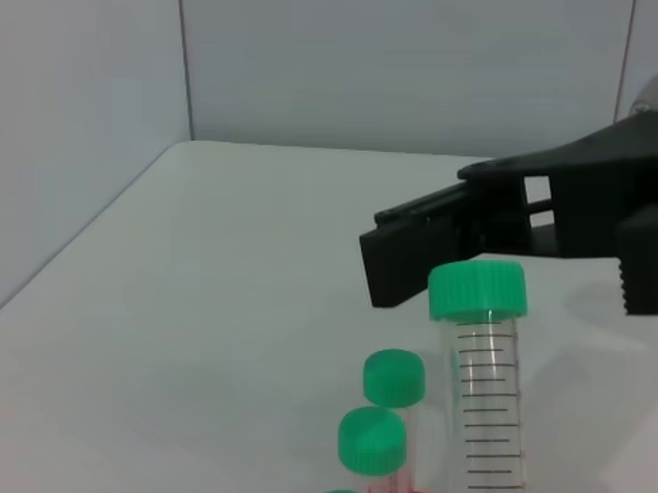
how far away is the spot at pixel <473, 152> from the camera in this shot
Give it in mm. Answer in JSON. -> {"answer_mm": 797}
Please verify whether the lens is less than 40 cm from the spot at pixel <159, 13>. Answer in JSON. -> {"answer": false}
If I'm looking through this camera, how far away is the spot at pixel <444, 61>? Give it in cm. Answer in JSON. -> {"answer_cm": 76.2}
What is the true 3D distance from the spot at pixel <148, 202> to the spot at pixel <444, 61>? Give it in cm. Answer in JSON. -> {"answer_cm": 28.1}
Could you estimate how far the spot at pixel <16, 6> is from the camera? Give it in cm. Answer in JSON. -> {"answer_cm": 52.6}
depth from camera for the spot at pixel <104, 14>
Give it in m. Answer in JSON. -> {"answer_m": 0.639}
